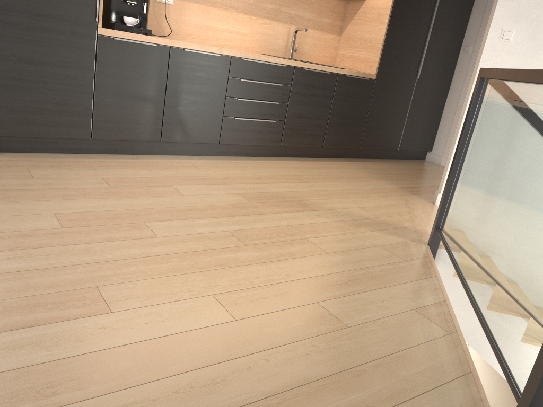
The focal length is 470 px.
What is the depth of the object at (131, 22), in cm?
319.4
